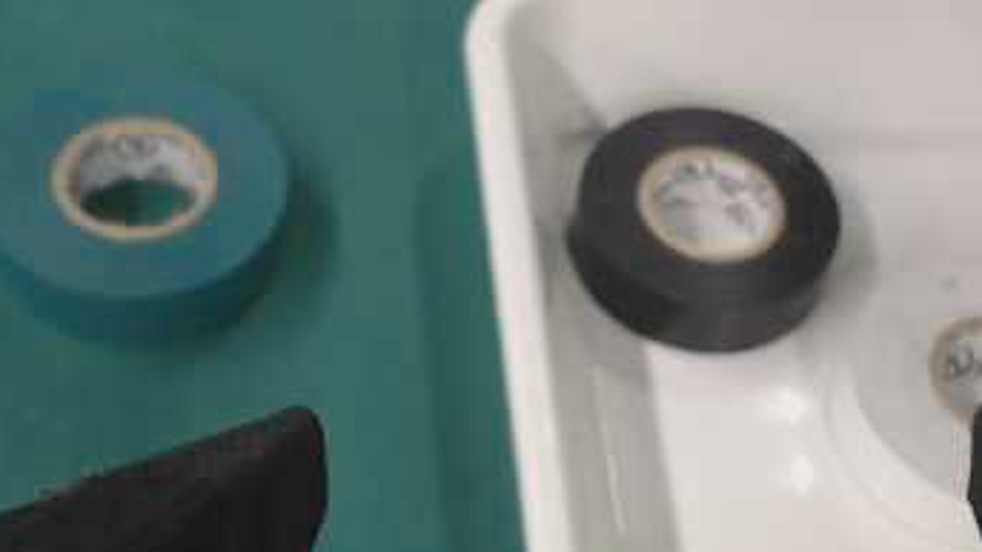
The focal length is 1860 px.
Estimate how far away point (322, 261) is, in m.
0.455
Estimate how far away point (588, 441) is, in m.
0.427
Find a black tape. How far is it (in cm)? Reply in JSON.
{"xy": [705, 255], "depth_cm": 45.3}
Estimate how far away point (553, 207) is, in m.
0.469
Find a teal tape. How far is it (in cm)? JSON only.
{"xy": [113, 141], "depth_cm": 44.8}
